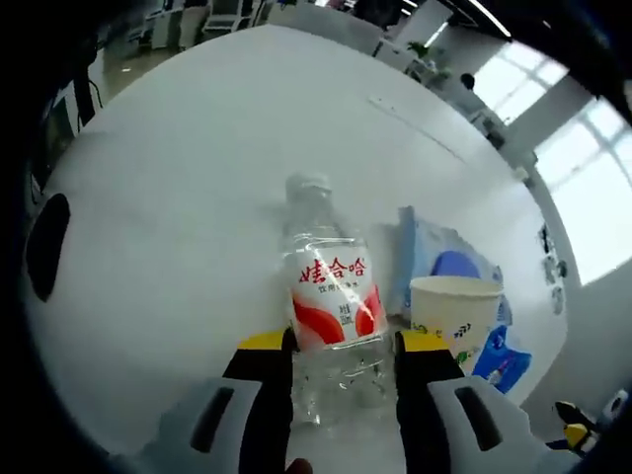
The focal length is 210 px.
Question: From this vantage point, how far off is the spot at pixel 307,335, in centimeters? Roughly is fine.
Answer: approximately 10 cm

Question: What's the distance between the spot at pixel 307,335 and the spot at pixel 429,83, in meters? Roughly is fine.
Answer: approximately 3.18 m

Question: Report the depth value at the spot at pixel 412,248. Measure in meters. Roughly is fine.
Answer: approximately 0.18 m

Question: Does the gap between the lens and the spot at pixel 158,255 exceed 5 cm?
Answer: yes

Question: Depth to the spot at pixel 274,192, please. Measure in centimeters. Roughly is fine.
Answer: approximately 17 cm

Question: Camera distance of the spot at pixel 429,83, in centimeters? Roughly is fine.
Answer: approximately 202 cm

